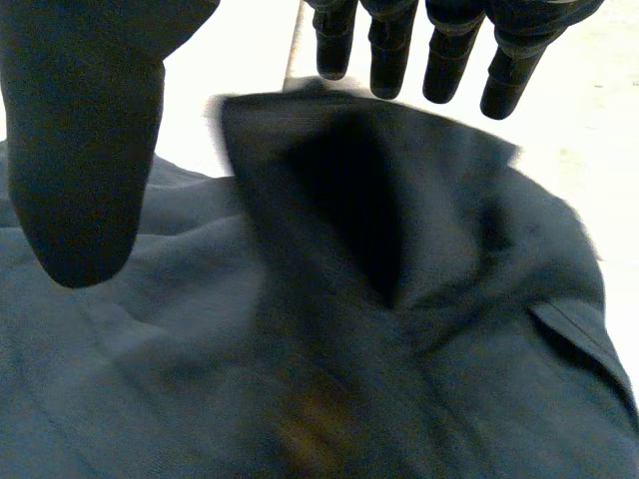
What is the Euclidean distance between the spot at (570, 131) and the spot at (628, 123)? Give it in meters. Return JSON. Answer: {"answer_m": 0.060}
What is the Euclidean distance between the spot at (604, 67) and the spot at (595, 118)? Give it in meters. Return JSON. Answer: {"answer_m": 0.061}
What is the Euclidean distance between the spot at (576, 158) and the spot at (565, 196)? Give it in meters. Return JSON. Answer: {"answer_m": 0.051}
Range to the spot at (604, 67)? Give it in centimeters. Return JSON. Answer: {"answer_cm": 48.3}
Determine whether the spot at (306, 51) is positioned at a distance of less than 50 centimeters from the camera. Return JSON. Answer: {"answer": false}
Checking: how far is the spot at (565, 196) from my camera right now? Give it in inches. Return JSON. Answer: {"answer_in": 20.7}
